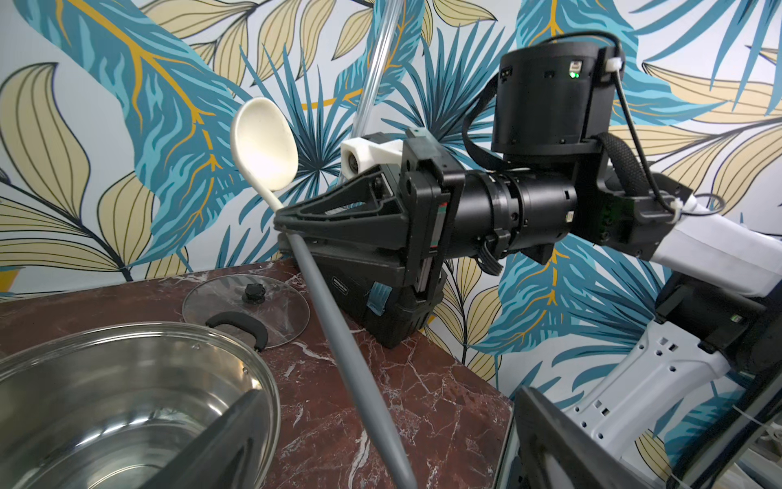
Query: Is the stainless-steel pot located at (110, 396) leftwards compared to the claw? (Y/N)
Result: Y.
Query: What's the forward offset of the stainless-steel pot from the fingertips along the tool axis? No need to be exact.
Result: Projected onto the approach axis, the distance from the fingertips to the stainless-steel pot comes to 6 inches.
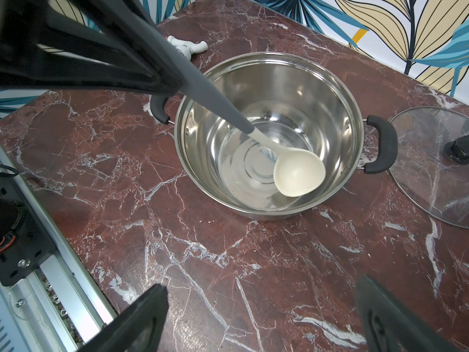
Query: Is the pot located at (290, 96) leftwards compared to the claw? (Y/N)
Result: N.
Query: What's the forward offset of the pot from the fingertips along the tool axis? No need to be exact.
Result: Projected onto the approach axis, the distance from the fingertips to the pot comes to 13 inches.
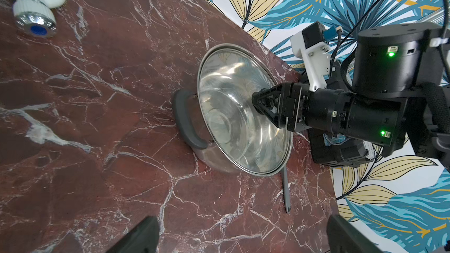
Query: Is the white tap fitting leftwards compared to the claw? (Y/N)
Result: Y.
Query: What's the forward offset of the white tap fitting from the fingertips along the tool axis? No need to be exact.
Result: Projected onto the approach axis, the distance from the fingertips to the white tap fitting comes to 8 inches.
